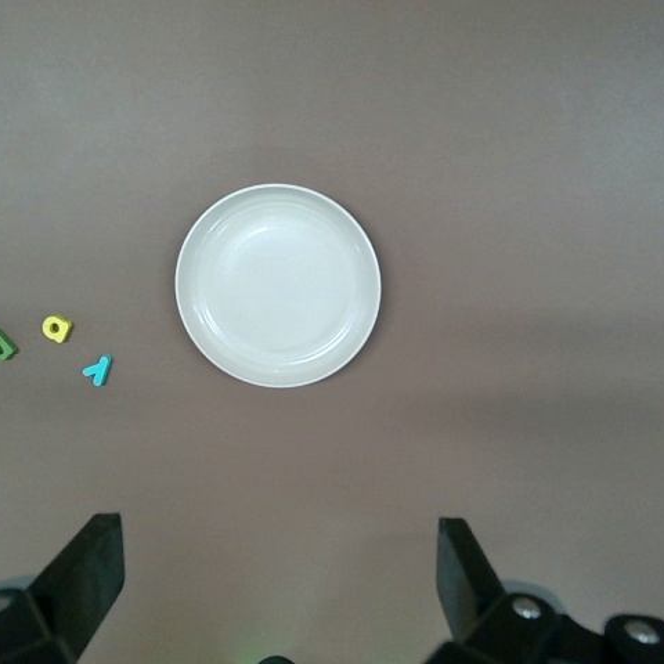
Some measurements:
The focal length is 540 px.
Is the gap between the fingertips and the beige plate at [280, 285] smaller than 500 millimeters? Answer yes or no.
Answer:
yes
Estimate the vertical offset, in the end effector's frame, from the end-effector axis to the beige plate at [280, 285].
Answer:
up 64 millimeters
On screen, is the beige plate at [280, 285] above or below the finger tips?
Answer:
above
